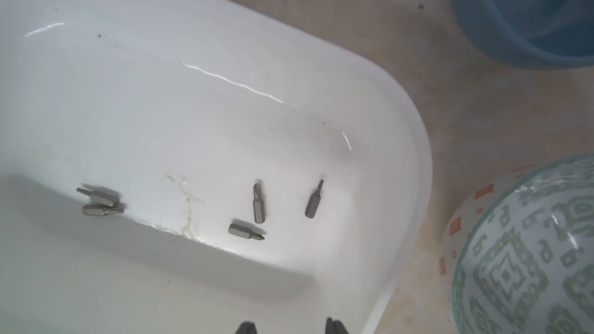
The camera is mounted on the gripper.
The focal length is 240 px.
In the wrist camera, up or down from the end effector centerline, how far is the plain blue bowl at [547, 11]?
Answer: up 108mm
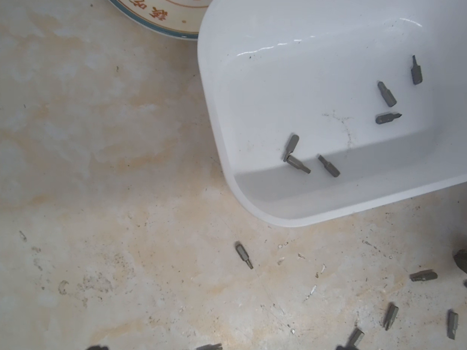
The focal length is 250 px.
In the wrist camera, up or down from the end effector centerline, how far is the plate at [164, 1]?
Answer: up 139mm
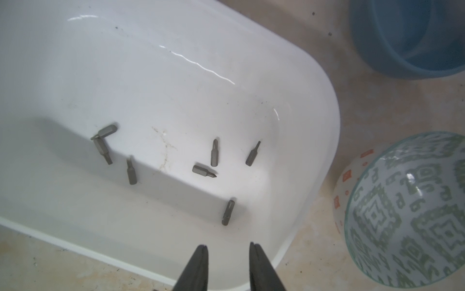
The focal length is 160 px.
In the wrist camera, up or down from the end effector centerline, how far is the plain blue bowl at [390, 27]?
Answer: up 117mm
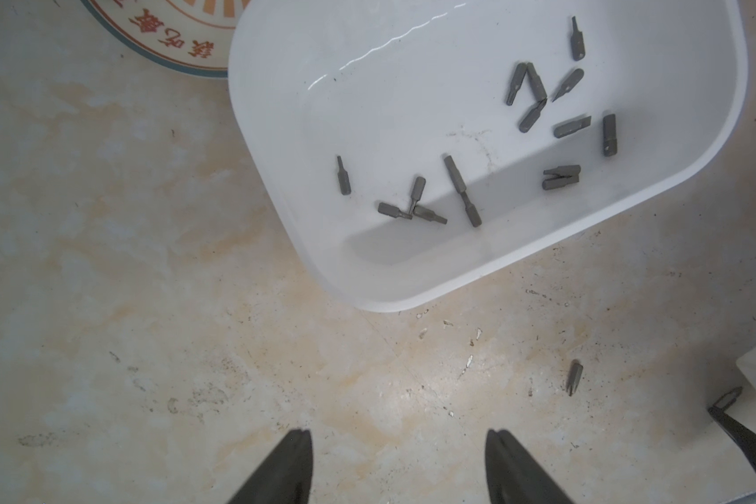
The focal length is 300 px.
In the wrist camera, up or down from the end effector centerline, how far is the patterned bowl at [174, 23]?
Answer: up 130mm
